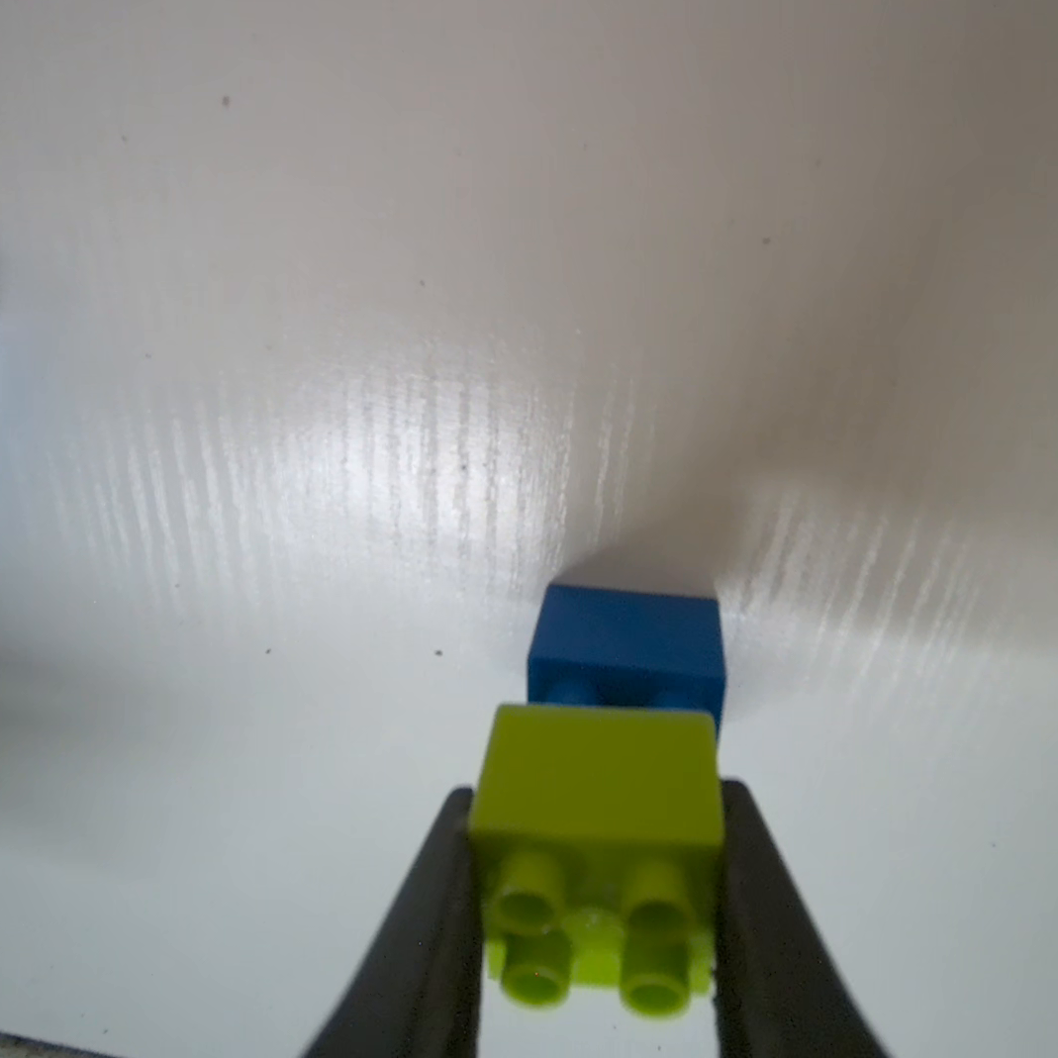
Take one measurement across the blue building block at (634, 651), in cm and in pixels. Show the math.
True size ≈ 3.2 cm
Endpoints: (533, 641), (724, 661)
Apparent size = sqrt((724 - 533)^2 + (661 - 641)^2) = 192 px
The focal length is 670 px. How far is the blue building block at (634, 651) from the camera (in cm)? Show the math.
Depth = focal length * true size / apparent size = 670 * 3.2 / 192 = 11.2 cm
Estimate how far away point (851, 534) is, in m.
0.118
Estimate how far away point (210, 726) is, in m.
0.142
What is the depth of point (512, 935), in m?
0.083
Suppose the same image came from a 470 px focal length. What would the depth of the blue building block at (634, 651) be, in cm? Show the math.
Depth = focal length * true size / apparent size = 470 * 3.2 / 192 = 7.8 cm
